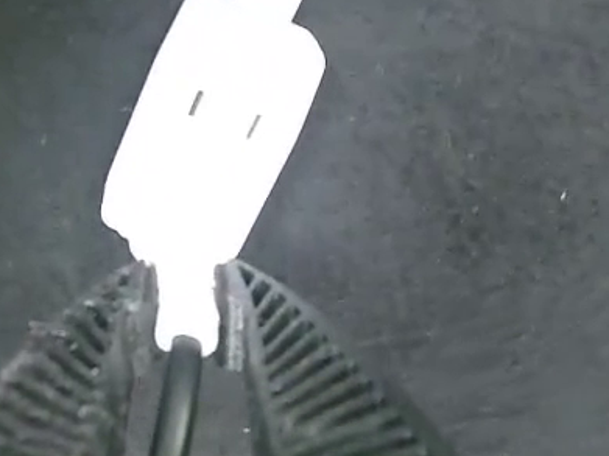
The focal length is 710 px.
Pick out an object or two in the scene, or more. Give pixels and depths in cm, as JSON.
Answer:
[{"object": "white outlet socket", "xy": [215, 126], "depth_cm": 13.3}]

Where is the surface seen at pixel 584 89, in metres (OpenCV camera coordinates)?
(0.059, -0.030, 0.157)

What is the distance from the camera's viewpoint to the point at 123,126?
0.147 m

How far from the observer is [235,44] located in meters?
0.133

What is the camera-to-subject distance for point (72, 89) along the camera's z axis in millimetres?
141

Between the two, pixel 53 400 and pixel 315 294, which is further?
pixel 315 294

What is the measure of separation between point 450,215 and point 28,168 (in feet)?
0.313

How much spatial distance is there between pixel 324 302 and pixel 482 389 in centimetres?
5.0

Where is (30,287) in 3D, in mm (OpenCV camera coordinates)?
(-64, 14, 161)

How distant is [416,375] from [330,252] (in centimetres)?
4.3

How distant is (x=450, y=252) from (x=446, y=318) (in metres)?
0.018

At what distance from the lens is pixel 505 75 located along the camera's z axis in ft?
0.504

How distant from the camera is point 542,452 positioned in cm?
20.5

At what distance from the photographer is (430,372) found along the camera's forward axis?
0.614 feet

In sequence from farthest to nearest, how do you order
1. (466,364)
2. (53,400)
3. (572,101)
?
(466,364) → (572,101) → (53,400)

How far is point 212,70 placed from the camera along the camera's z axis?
13.3 cm

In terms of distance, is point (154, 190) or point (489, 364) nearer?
point (154, 190)

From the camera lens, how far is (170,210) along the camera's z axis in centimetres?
13.4
